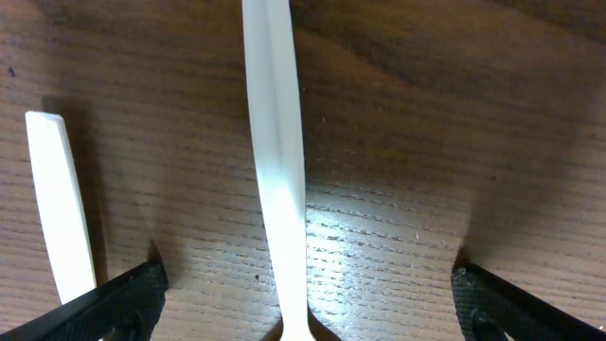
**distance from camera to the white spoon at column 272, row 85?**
6.7 centimeters.

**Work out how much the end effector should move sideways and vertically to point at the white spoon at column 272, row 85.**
0.6 centimeters to the left / 5.9 centimeters up.

